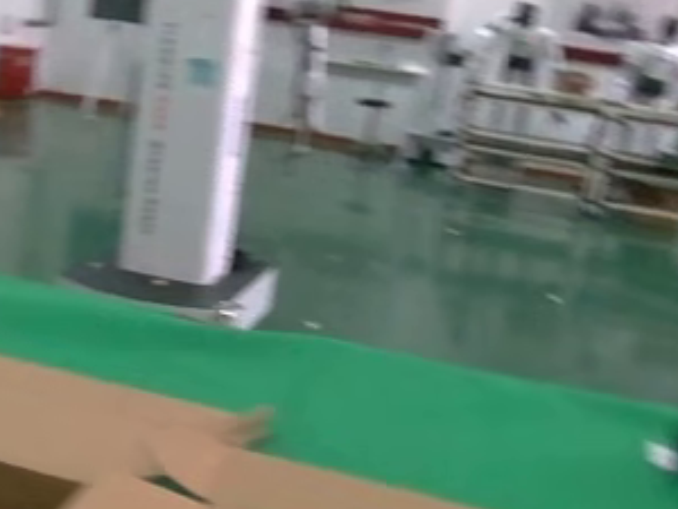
From where the picture was taken, the spot at 340,191 is about 562 cm away.
In the real scene, the spot at 633,209 and the spot at 218,30 are separated by 405 cm, point to point.
Seen from the camera, the spot at 64,458 lies at a depth of 44 cm.
The depth of the spot at 218,30 is 245 cm.
The spot at 288,378 is at a depth of 71 cm.
From the viewpoint of this photo, the spot at 68,473 is 42 cm away.
The estimated depth of the spot at 28,91 from the camera is 680 cm.
Along the camera's viewing axis, the spot at 633,209 is 583 cm out.
